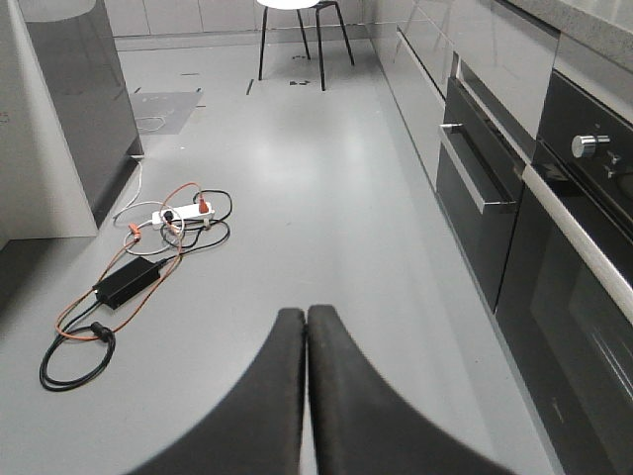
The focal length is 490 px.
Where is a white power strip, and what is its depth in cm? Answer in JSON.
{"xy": [190, 212], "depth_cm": 179.0}
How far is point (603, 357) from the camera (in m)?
0.75
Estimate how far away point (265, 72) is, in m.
3.23
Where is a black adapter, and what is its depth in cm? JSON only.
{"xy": [139, 272], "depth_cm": 148.3}
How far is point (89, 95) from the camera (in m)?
1.76
